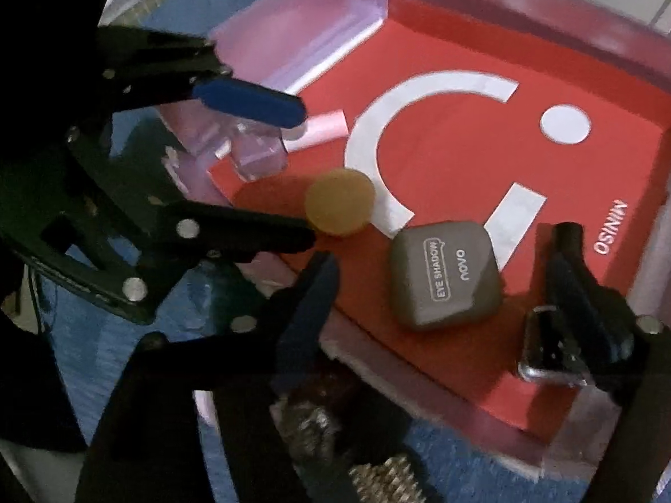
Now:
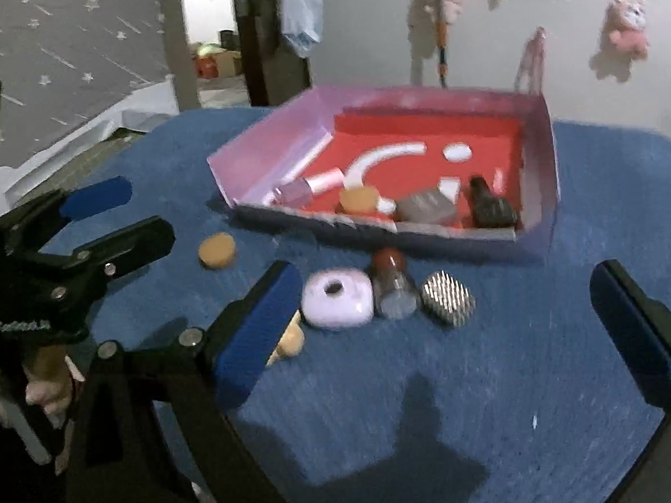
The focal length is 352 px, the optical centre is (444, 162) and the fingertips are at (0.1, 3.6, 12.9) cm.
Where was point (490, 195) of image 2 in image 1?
[577, 292]
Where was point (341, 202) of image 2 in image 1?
[306, 206]
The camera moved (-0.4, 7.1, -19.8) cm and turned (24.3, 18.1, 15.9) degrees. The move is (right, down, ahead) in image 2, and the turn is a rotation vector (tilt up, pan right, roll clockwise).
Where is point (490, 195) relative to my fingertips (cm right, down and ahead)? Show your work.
In image 1: (577, 292)
Lens distortion: large, but it mostly cancels out here
Without the rotation = (577, 292) rotated by (-24.3, -18.1, -15.9) degrees = (536, 443)
Shift in y = 443 − 195 = 248 px
Pixels from centre = 443 − 162 = 281 px
Depth = (focal length × move down − pixels from centre × move ahead) / shift = (352 × 7.1 − 281 × (-19.8)) / 248 = (2499.2 − (-5563.8)) / 248 = 8063 / 248 = 32.5 cm
Right of the camera = (x − centre x) × depth / focal length = (490 − 444) × 32.5 / 352 = 4.2 cm
Down from the camera = (y − centre y) × depth / focal length = (195 − 162) × 32.5 / 352 = 3.0 cm
From the fingertips = (right, down, depth) − fingertips = (4.2, 3.0, 32.5) − (0.1, 3.6, 12.9) = (4.1, -0.6, 19.6) cm
Would the fingertips close on that exact spot? no
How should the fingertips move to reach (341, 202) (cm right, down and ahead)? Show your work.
In image 1: (306, 206)
Lens distortion: small
Without the rotation = (306, 206) rotated by (-24.3, -18.1, -15.9) degrees = (155, 487)
Shift in y = 487 − 202 = 285 px
Pixels from centre = 487 − 162 = 325 px
Depth = (focal length × move down − pixels from centre × move ahead) / shift = (352 × 7.1 − 325 × (-19.8)) / 285 = (2499.2 − (-6435)) / 285 = 8934.2 / 285 = 31.3 cm
Right of the camera ≈ -9.5 cm
Down from the camera ≈ 3.8 cm
From the fingertips = (right, down, depth) − fingertips = (-9.5, 3.8, 31.3) − (0.1, 3.6, 12.9) = (-9.6, 0.2, 18.4) cm
Would the fingertips close on that exact spot? no
